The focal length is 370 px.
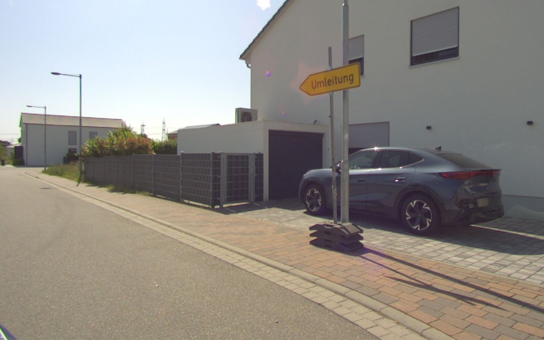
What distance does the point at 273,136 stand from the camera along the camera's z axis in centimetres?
1163

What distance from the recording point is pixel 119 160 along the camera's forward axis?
1750 centimetres

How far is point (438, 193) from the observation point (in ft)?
20.1

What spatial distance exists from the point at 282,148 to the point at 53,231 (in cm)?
646

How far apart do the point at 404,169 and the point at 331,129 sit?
20.6ft

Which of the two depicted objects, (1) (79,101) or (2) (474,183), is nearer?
(2) (474,183)

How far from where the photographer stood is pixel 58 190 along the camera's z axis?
59.7 ft

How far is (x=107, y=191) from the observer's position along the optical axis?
16285 millimetres

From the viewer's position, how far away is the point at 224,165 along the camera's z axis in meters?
10.3

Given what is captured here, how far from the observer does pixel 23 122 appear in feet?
186

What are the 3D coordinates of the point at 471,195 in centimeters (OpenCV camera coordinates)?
(334, 41, 598)

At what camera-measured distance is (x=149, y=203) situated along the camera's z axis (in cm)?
1165

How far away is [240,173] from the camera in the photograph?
1060 centimetres

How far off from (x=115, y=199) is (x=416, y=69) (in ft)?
34.9

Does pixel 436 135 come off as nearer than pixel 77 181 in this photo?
Yes

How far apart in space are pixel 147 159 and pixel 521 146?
12033 mm

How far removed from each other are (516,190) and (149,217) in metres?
8.72

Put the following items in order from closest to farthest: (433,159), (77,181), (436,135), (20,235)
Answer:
(433,159) → (20,235) → (436,135) → (77,181)

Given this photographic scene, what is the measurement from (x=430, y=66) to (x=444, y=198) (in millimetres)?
5246

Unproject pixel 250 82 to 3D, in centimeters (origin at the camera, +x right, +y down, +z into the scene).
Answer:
(-95, -386, 1664)

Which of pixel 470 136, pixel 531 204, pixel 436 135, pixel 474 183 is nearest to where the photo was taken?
pixel 474 183

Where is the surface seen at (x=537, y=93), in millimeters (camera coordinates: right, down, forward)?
(6041, -1688, 7972)

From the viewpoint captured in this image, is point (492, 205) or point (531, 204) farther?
point (531, 204)
